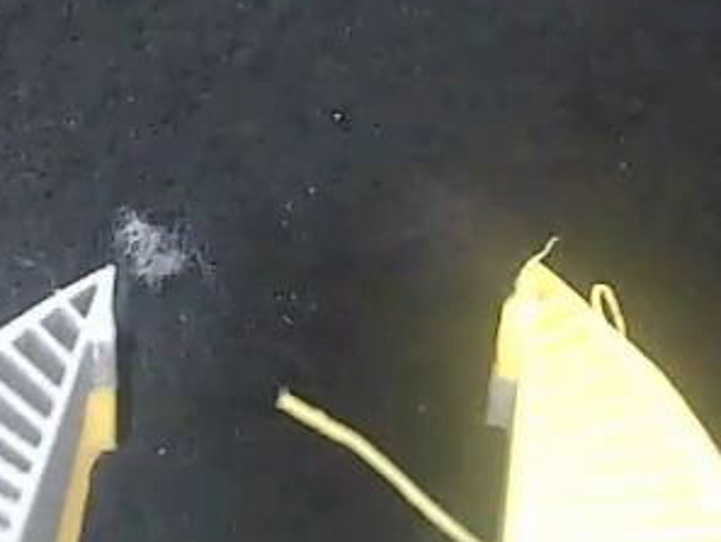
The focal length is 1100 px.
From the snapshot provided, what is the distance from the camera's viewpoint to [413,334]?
0.184m

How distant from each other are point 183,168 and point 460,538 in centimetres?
7.3

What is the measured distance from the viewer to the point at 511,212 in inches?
7.36

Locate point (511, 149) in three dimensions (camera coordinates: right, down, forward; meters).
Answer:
(0.025, -0.020, 0.187)

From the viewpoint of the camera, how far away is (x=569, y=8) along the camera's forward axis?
18.9cm

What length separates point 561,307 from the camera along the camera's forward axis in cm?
12.7

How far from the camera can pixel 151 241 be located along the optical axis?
174 mm

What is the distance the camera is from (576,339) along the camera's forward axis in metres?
0.121

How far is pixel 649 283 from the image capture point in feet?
0.631

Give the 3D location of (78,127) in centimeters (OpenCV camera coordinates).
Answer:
(-4.5, -2.3, 17.1)

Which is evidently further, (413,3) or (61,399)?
(413,3)

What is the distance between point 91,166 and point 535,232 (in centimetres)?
7.4

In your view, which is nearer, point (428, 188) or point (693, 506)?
point (693, 506)

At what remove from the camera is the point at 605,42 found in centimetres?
19.0

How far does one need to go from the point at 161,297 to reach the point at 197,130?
0.027m

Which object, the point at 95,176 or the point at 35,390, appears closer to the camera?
the point at 35,390

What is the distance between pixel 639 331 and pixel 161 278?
0.263 ft

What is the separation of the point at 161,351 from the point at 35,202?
0.031 metres

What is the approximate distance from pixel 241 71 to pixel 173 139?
0.052 feet

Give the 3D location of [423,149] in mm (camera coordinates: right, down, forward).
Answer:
(10, -20, 183)

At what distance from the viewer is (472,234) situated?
0.608 feet
